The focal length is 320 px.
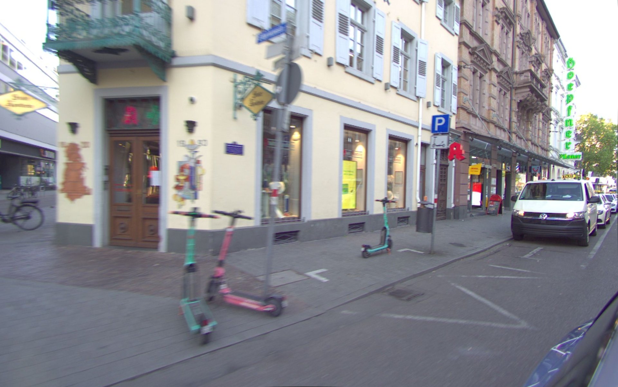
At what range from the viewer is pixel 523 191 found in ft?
35.0

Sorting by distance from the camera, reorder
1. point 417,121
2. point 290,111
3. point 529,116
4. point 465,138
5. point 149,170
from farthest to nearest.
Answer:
point 529,116, point 465,138, point 417,121, point 149,170, point 290,111

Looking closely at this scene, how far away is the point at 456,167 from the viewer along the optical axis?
48.1ft

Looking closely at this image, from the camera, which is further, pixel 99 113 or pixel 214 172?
pixel 99 113

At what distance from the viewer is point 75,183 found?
6870 millimetres

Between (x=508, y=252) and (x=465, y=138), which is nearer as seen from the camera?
(x=508, y=252)

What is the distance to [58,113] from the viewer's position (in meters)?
6.91

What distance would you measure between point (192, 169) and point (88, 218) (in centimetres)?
268

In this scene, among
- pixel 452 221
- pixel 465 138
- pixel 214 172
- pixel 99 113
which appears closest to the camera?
pixel 214 172

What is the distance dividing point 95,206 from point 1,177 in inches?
1385

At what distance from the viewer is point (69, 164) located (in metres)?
6.88

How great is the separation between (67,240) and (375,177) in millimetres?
8170

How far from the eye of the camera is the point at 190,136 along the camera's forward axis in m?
6.33

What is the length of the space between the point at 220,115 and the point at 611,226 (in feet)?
54.4

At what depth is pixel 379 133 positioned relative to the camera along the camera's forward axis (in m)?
10.2

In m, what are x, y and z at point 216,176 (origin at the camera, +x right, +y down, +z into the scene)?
(-1.76, -0.26, 6.34)

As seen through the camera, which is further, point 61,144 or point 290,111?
point 61,144

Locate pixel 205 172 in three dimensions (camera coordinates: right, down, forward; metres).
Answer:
(-1.95, -0.34, 6.28)

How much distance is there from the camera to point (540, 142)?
23533 mm

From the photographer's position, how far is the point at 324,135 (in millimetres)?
8498

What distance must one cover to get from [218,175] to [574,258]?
26.4 feet

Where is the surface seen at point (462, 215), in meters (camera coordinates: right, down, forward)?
(7.19, 1.13, 14.62)

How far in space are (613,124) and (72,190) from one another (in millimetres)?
90402
